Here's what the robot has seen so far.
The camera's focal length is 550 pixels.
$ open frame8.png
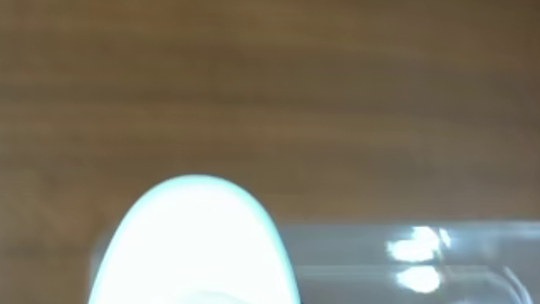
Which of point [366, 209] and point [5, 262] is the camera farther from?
point [366, 209]
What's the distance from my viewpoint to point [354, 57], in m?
0.432
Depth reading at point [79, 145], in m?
0.330
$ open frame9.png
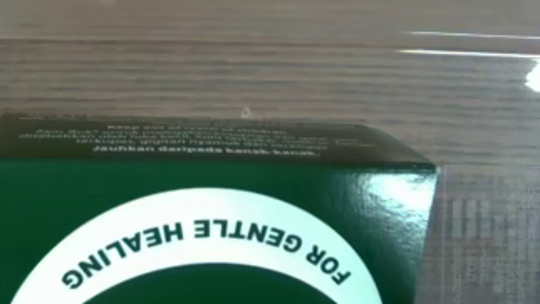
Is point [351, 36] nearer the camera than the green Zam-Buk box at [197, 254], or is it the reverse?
green Zam-Buk box at [197, 254]
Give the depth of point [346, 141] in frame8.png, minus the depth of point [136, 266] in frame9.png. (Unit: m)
0.333
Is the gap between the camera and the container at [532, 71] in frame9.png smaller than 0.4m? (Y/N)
Y
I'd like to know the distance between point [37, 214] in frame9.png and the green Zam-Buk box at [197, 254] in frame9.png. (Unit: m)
0.021
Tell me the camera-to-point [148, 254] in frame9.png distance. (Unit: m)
0.069
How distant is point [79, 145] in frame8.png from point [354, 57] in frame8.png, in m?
0.221
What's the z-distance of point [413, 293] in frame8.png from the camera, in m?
0.378
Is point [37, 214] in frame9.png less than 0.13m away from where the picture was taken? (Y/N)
Y
